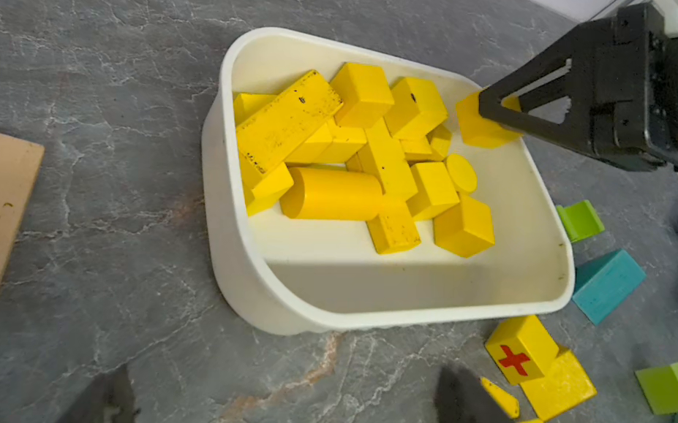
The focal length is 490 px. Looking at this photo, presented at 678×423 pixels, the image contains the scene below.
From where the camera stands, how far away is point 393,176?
342 mm

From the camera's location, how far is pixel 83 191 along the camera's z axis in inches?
9.67

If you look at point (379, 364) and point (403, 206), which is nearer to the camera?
point (379, 364)

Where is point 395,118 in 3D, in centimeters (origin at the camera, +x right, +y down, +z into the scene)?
(3.8, -6.3, 35.1)

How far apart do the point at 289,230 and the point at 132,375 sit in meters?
0.120

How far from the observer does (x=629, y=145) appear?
0.251m

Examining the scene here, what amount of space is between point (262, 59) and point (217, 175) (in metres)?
0.084

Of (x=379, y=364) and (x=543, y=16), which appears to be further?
(x=543, y=16)

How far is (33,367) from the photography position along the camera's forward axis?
0.688 feet

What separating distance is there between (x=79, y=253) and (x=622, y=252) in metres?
0.422

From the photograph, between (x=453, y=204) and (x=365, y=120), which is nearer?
(x=365, y=120)

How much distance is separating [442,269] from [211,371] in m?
0.187

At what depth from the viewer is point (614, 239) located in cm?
54.8

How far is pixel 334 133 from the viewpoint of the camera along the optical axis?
325 millimetres

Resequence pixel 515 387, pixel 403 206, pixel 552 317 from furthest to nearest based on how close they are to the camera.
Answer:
pixel 552 317 > pixel 515 387 > pixel 403 206

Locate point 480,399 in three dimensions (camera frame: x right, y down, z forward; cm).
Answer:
(2.2, 2.8, 9.2)

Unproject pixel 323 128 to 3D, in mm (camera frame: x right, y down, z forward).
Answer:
(-11, -52, 321)

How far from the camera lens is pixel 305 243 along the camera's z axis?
0.316 meters

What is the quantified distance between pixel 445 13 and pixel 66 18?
1.378 feet

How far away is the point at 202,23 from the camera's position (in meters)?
0.339

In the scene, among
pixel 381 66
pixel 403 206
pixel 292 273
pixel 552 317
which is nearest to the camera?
pixel 292 273

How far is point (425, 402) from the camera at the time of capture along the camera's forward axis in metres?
0.327

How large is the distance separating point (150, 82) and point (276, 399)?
18.8 cm
